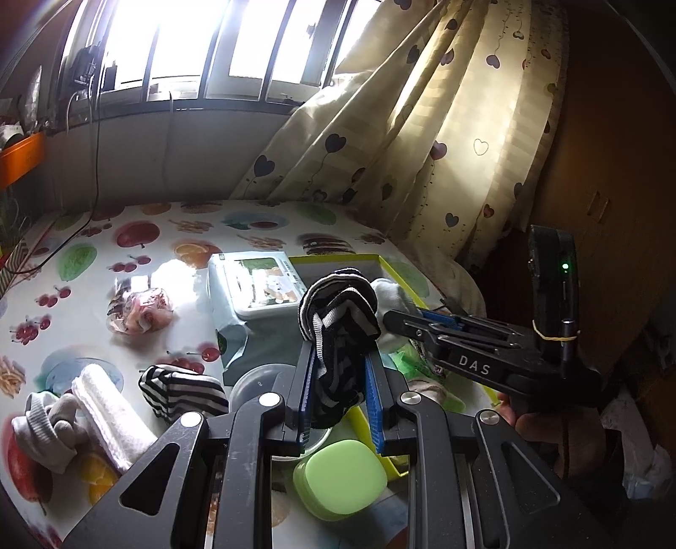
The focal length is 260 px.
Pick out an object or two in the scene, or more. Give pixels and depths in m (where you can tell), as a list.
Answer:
- grey-and-white sock [42, 431]
- fruit-print tablecloth [140, 237]: 0.340 m
- yellow-rimmed cardboard box [338, 260]: 0.372 m
- rolled white towel [108, 412]
- green rounded case [340, 477]: 0.123 m
- black-and-white striped sock [336, 321]: 0.111 m

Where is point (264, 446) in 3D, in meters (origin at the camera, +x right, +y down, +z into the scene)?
(-0.020, 0.046, 0.061)

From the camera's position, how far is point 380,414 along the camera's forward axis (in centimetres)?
7.4

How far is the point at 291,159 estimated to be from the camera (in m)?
0.514

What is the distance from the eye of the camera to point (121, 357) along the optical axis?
187 millimetres

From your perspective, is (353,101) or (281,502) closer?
(281,502)

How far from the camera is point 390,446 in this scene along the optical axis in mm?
65

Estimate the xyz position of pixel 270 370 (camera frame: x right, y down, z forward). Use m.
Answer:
(-0.046, 0.061, 0.172)

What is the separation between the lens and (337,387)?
10.5cm

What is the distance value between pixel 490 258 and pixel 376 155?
68.1 cm

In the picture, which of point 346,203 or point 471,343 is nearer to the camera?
point 471,343

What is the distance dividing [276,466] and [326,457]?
0.216 feet

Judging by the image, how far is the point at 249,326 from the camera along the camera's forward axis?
19.3cm

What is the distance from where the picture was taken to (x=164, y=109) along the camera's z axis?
36.6 centimetres

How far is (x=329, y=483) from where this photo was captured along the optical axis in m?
0.119

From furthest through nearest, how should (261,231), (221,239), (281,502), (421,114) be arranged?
1. (421,114)
2. (261,231)
3. (221,239)
4. (281,502)

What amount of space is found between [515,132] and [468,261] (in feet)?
1.797
